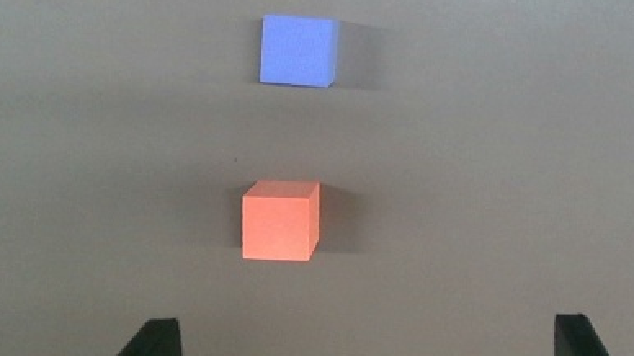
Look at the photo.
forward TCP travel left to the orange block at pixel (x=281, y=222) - 0.411 metres
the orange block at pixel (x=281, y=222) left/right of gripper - Left
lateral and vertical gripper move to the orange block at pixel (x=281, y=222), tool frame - 0.104 metres left, 0.104 metres down
